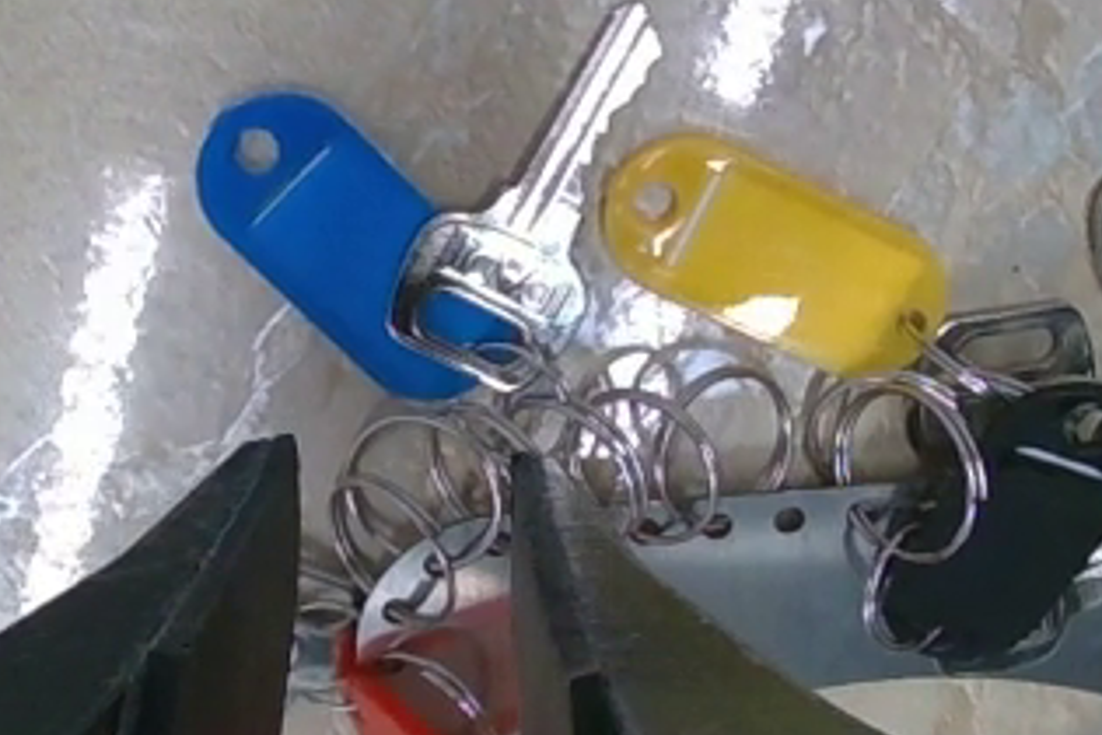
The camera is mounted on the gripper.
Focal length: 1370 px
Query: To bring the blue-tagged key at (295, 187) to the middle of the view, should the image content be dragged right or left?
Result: Right
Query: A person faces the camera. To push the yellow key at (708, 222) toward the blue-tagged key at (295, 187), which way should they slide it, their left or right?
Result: Right
